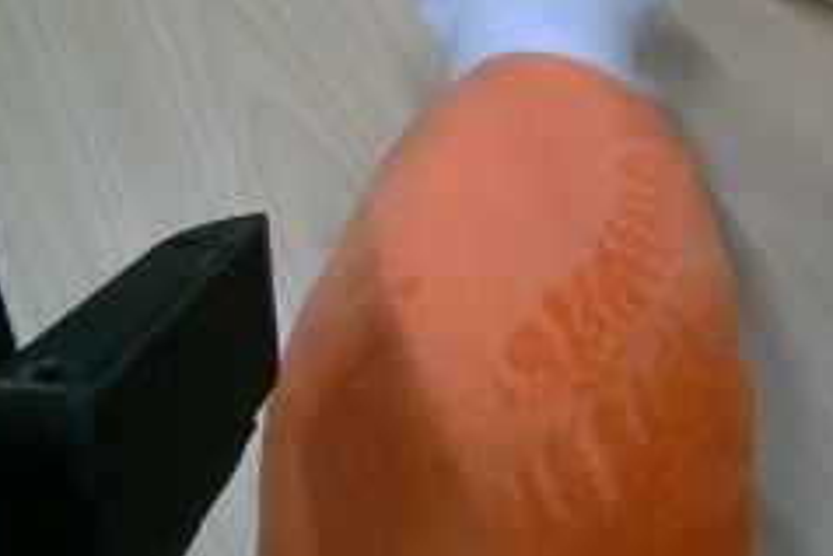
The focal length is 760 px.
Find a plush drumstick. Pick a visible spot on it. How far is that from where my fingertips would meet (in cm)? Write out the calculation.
Where the fingertips would meet: at (587, 236), depth ~ 11.2 cm
Plush drumstick: at (505, 463), depth ~ 9.6 cm
Forward = object depth - fingertip depth = 9.6 - 11.2 = -1.6 cm
Right of the fingertips ~ -1.2 cm
Down from the fingertips ~ 2.8 cm
Total distance = sqrt(forward**2 + right**2 + down**2) = sqrt((-1.6)**2 + (-1.2)**2 + 2.8**2) = 3.4 cm
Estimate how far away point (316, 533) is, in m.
0.100
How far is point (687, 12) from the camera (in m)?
0.185
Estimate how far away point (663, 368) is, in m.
0.106
